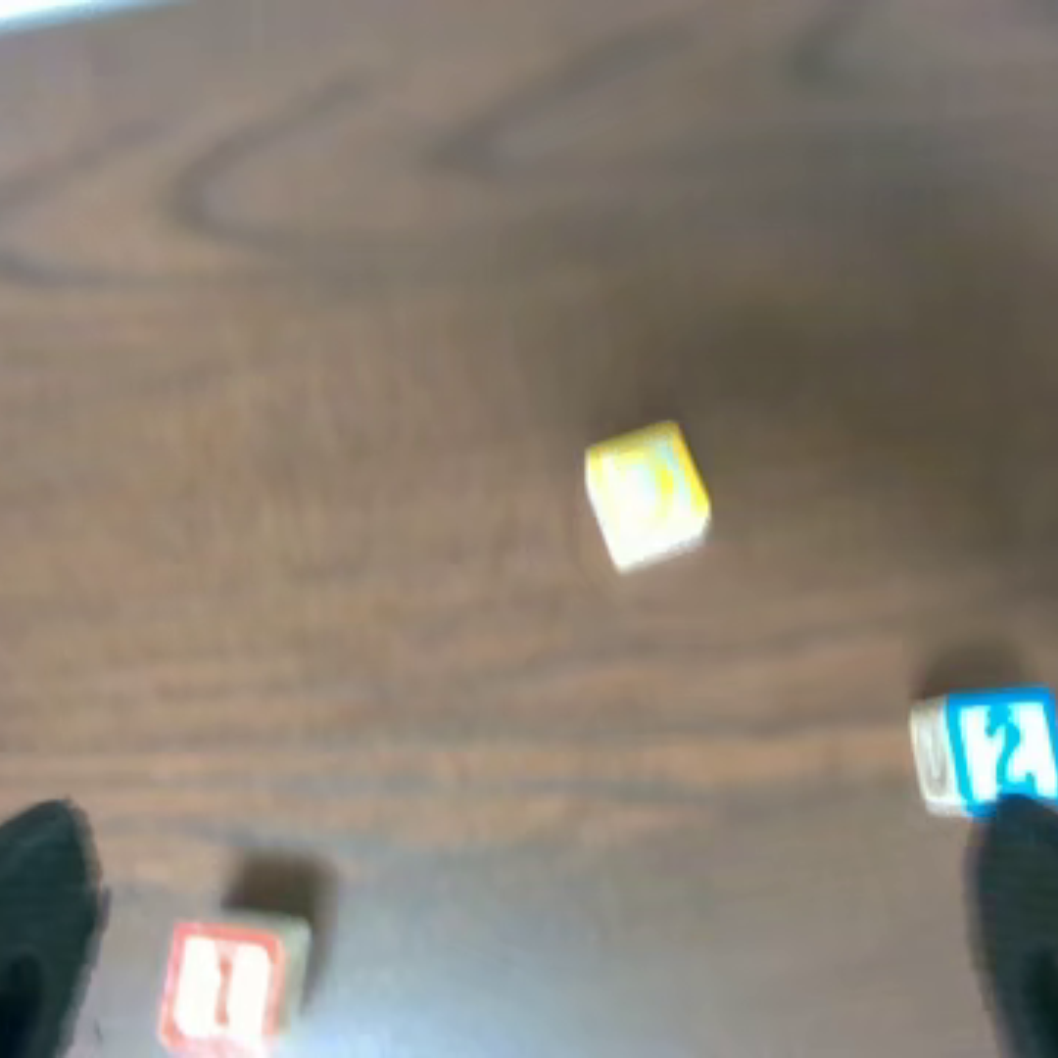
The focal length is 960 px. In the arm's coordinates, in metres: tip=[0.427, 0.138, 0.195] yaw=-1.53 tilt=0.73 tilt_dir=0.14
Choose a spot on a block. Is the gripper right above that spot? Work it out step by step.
Block: at (985, 733)
Where the gripper would land: (579, 839)
Error right in the picture: about 0.111 m
Error up in the picture: about 0.027 m
Picture right, in the arm's axes = (cos(yaw), sin(yaw)) = (cos(-1.53), sin(-1.53)) = (0.041, -0.999)
Picture up, in the arm's axes = (-sin(yaw), cos(yaw)) = (0.999, 0.041)
Move = error right * picture right + error up * picture up = 0.111 * (0.041, -0.999) + 0.027 * (0.999, 0.041) = (0.032, -0.110) m
New position = tip + move = (0.427, 0.138) + (0.032, -0.110) = (0.459, 0.028) m
Distance to move = sqrt(0.032^2 + (-0.110)^2) = 0.115 m
Lined up (within 0.02 m)? 0.115 >= 0.02, so no
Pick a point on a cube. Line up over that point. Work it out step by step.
Cube: at (236, 965)
Where the gripper would land: (579, 839)
Error right in the picture: about -0.092 m
Error up in the picture: about -0.033 m
Picture right, in the arm's axes = (cos(yaw), sin(yaw)) = (cos(-1.53), sin(-1.53)) = (0.041, -0.999)
Picture up, in the arm's axes = (-sin(yaw), cos(yaw)) = (0.999, 0.041)
Move = error right * picture right + error up * picture up = -0.092 * (0.041, -0.999) + (-0.033) * (0.999, 0.041) = (-0.037, 0.091) m
New position = tip + move = (0.427, 0.138) + (-0.037, 0.091) = (0.390, 0.229) m
Distance to move = sqrt((-0.037)^2 + 0.091^2) = 0.098 m
Lined up to begin with (within 0.02 m)? 0.098 >= 0.02, so no
